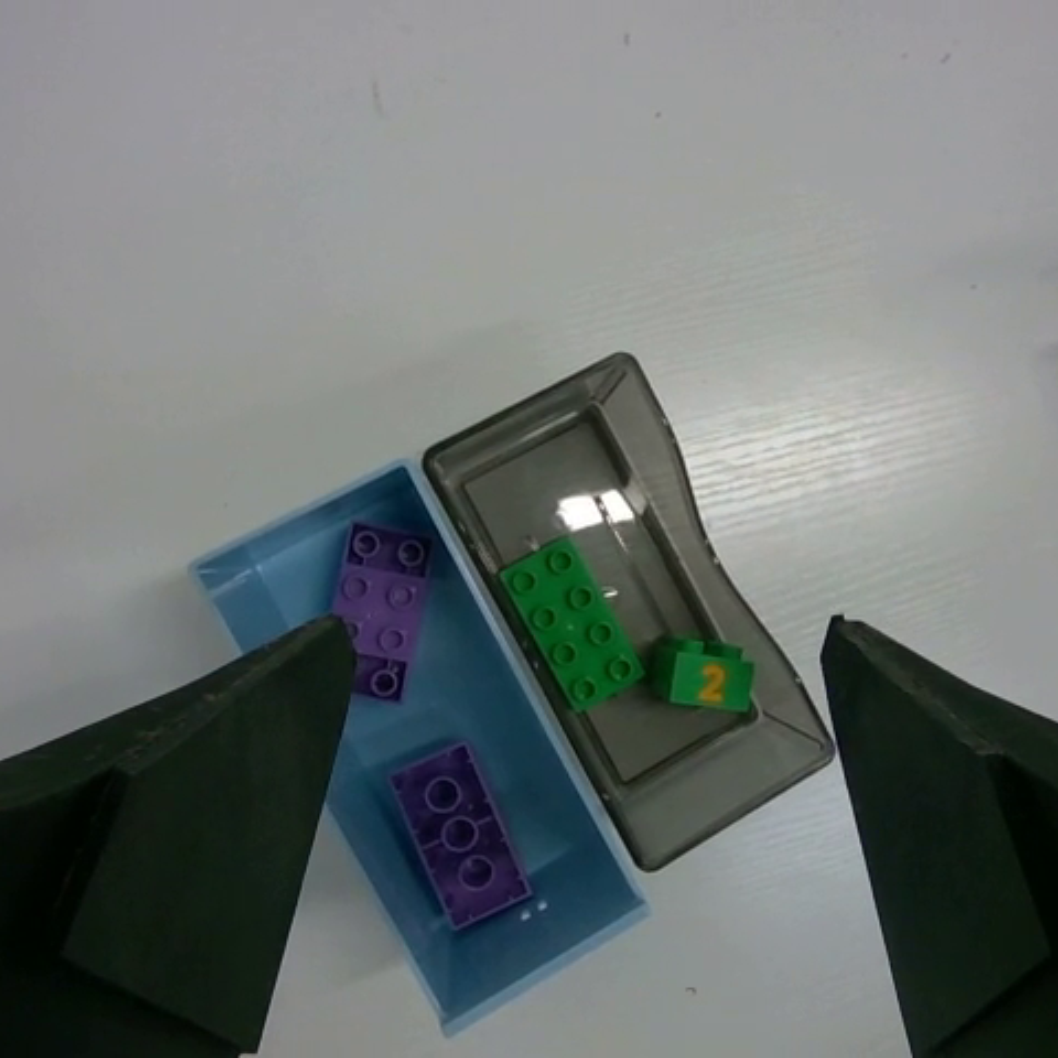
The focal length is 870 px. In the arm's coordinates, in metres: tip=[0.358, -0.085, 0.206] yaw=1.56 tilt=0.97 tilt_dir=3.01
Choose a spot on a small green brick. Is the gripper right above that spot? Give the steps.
Small green brick: pixel (554, 589)
Spot straight below the gripper: (522, 621)
Error right in the picture ≈ 0.013 m
Error up in the picture ≈ 0.012 m
Picture right, in the arm's axes = (cos(yaw), sin(yaw)) = (cos(1.56), sin(1.56)) = (0.011, 1.000)
Picture up, in the arm's axes = (-sin(yaw), cos(yaw)) = (-1.000, 0.011)
Move = error right × picture right + error up × picture up = 0.013 × (0.011, 1.000) + 0.012 × (-1.000, 0.011) = (-0.012, 0.013) m
Target = tip + move = (0.358, -0.085) + (-0.012, 0.013) = (0.346, -0.072) m
Distance to move = √((-0.012)² + 0.013²) = 0.018 m
Lined up (within 0.02 m)? 0.018 < 0.02, so yes
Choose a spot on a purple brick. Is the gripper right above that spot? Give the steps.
Purple brick: pixel (446, 803)
Spot straight below the gripper: (522, 621)
Error right in the picture ≈ -0.028 m
Error up in the picture ≈ -0.064 m
Picture right, in the arm's axes = (cos(yaw), sin(yaw)) = (cos(1.56), sin(1.56)) = (0.011, 1.000)
Picture up, in the arm's axes = (-sin(yaw), cos(yaw)) = (-1.000, 0.011)
Move = error right × picture right + error up × picture up = -0.028 × (0.011, 1.000) + (-0.064) × (-1.000, 0.011) = (0.064, -0.029) m
Target = tip + move = (0.358, -0.085) + (0.064, -0.029) = (0.422, -0.114) m
Distance to move = √(0.064² + (-0.029)²) = 0.070 m
Lined up (within 0.02 m)? 0.070 ≥ 0.02, so no
